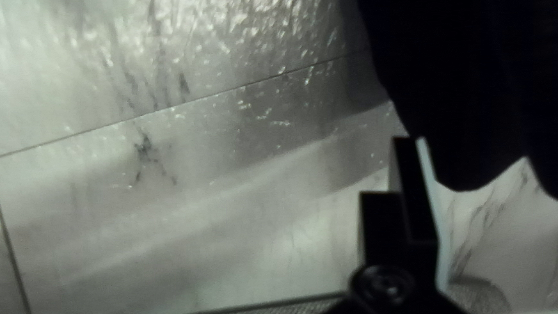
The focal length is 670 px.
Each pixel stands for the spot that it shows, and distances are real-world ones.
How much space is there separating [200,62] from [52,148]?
4.6 centimetres

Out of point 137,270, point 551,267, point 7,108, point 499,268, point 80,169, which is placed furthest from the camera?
point 551,267

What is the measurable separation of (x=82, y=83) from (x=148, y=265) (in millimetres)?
72

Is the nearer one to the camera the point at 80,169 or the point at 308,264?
the point at 80,169

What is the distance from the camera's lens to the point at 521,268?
39.6cm

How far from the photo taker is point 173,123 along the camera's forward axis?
0.20 m

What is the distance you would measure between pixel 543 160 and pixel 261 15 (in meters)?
0.09

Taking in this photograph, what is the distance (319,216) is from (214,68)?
87mm

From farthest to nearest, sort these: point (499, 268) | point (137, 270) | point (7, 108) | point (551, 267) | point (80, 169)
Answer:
point (551, 267) → point (499, 268) → point (137, 270) → point (80, 169) → point (7, 108)

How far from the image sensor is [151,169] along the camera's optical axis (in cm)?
20.4

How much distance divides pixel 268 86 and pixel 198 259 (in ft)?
0.22

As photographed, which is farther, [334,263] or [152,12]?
[334,263]

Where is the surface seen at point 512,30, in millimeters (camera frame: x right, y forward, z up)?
(50, 139, 27)

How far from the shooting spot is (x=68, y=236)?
0.20 meters

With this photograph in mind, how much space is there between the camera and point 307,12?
0.20 meters

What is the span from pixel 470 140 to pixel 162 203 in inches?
3.81

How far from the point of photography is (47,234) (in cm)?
19.6

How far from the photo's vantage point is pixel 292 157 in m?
0.23

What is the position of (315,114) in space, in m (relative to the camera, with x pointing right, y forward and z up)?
(0.013, 0.230, 0.014)

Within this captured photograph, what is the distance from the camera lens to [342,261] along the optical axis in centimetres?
28.5

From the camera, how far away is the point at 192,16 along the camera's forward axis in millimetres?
185

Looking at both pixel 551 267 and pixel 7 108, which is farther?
pixel 551 267

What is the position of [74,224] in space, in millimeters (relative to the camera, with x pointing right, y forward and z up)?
(-59, 200, -19)
